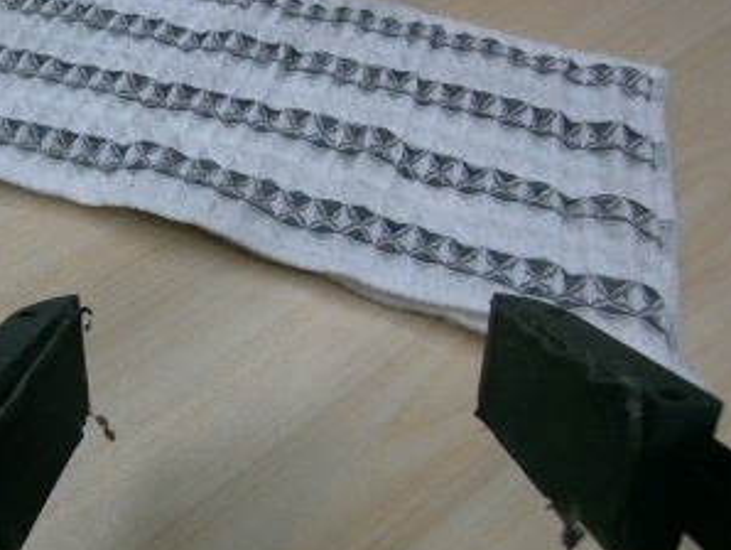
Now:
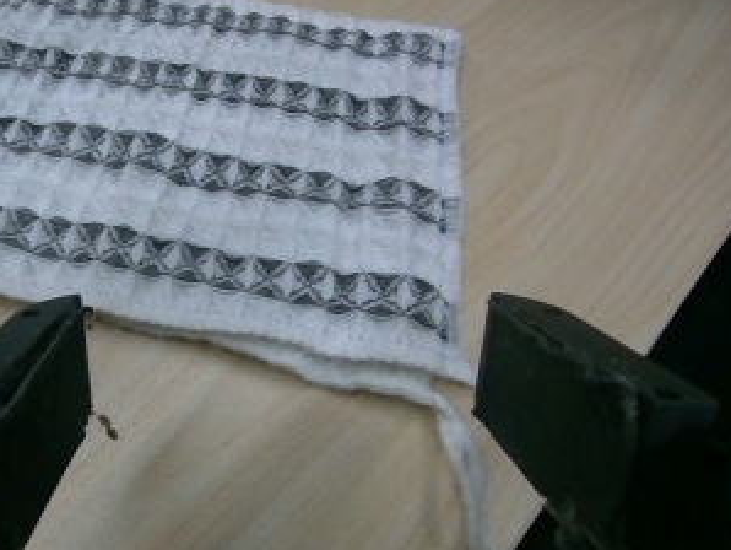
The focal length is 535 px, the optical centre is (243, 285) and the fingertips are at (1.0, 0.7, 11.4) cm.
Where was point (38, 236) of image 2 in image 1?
[280, 206]
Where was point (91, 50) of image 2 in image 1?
[316, 50]
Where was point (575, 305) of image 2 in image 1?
out of view
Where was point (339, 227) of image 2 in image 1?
[562, 232]
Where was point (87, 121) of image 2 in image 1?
[320, 111]
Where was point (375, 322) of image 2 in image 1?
[606, 319]
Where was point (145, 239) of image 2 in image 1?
[381, 220]
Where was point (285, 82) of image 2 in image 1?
[501, 98]
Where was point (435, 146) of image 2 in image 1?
[648, 171]
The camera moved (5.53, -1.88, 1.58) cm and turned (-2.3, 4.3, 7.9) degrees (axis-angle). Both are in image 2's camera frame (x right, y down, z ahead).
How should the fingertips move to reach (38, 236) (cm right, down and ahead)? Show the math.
Same point in image 1: (280, 206)
Lens distortion: small
With the camera's turn undone = (280, 206) rotated by (2.3, -4.3, -7.9) degrees = (227, 183)
Parallax in x = 227 - 38 = 189 px
Pixels from centre = 227 - 243 = -16 px
Depth = (focal length * move right - pixels from centre * move ahead) / parallax = (535 * 5.53 - (-16) * 1.58) / 189 = (2958.55 - (-25.28)) / 189 = 2983.83 / 189 = 15.8 cm
Right of the camera = (x - centre x) * depth / focal length = (38 - 243) * 15.8 / 535 = -6.1 cm
Down from the camera = (y - centre y) * depth / focal length = (236 - 285) * 15.8 / 535 = -1.4 cm
From the fingertips = (right, down, depth) - fingertips = (-6.1, -1.4, 15.8) - (1.0, 0.7, 11.4) = (-7.1, -2.1, 4.4) cm
Between the fingers? no
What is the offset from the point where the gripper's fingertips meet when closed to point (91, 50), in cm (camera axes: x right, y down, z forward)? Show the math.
Same point in image 1: (316, 50)
Lens distortion: small
With the camera's turn undone = (316, 50) rotated by (2.3, -4.3, -7.9) degrees = (242, 20)
Parallax in x = 242 - 91 = 151 px
Pixels from centre = 242 - 243 = -1 px
Depth = (focal length * move right - pixels from centre * move ahead) / parallax = (535 * 5.53 - (-1) * 1.58) / 151 = (2958.55 - (-1.58)) / 151 = 2960.13 / 151 = 19.6 cm
Right of the camera = (x - centre x) * depth / focal length = (91 - 243) * 19.6 / 535 = -5.6 cm
Down from the camera = (y - centre y) * depth / focal length = (50 - 285) * 19.6 / 535 = -8.6 cm
From the fingertips = (right, down, depth) - fingertips = (-5.6, -8.6, 19.6) - (1.0, 0.7, 11.4) = (-6.6, -9.3, 8.2) cm
Between the fingers? no
